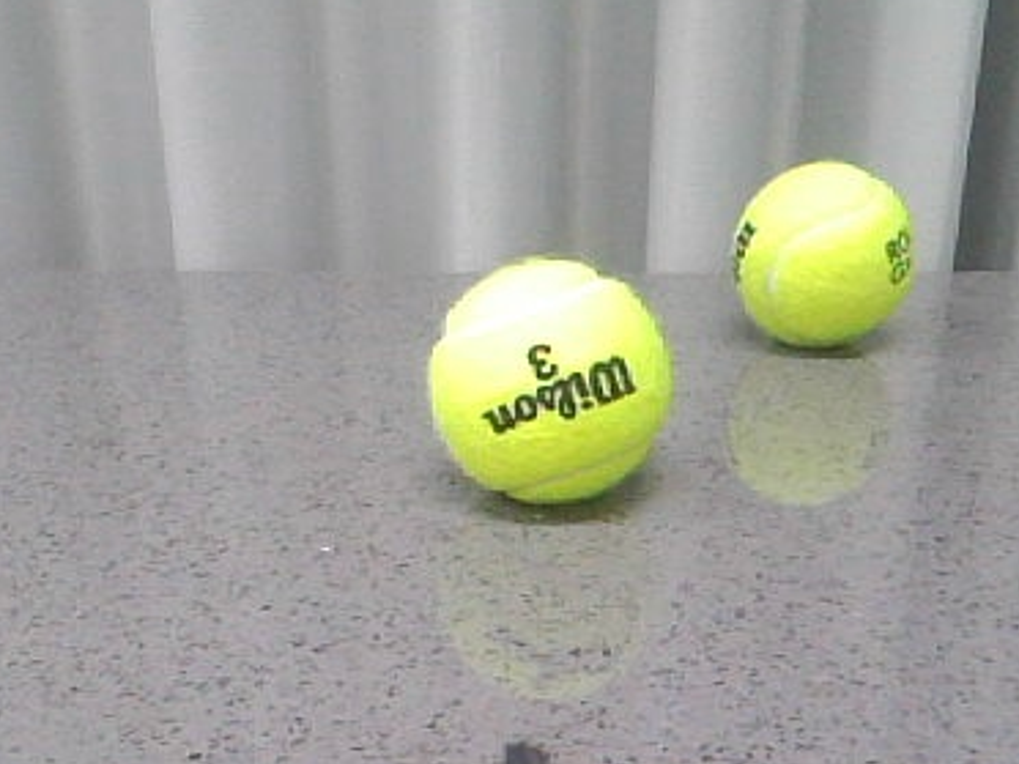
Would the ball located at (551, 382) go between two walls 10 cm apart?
Yes.
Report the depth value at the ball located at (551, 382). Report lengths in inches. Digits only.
13.7
